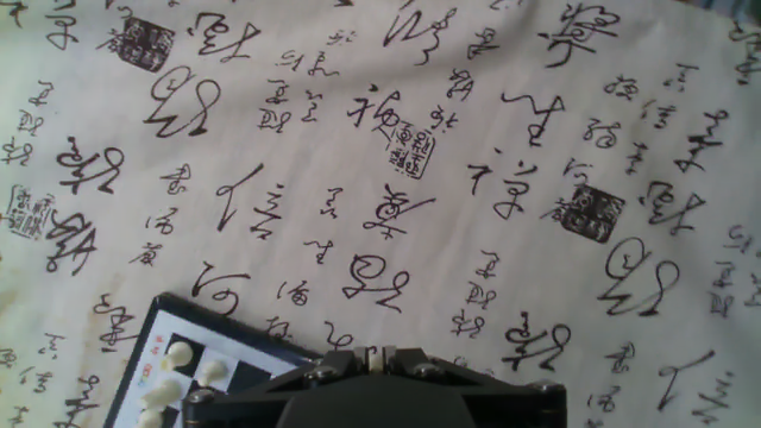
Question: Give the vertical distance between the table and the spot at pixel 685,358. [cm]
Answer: 0 cm

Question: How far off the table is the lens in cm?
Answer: 34 cm

